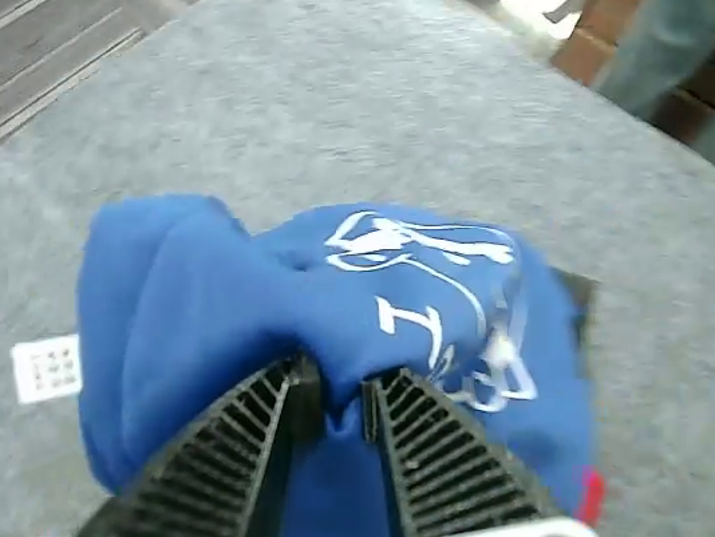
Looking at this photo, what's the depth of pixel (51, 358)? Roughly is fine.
Approximately 0.34 m.
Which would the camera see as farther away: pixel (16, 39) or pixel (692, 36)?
Pixel (16, 39).
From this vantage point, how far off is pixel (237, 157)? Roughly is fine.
Approximately 0.40 m.
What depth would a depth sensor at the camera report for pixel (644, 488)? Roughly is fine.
Approximately 0.33 m.
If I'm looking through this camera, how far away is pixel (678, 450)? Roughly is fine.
Approximately 0.33 m.
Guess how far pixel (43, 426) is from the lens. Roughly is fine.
Approximately 0.33 m.
